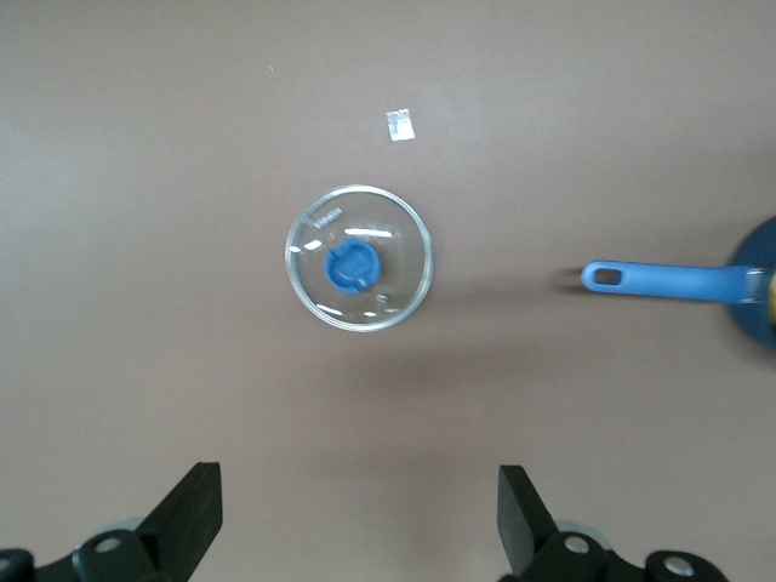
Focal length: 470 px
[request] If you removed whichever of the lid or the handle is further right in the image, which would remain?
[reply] The lid.
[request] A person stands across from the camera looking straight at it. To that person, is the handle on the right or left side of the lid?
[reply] Left.
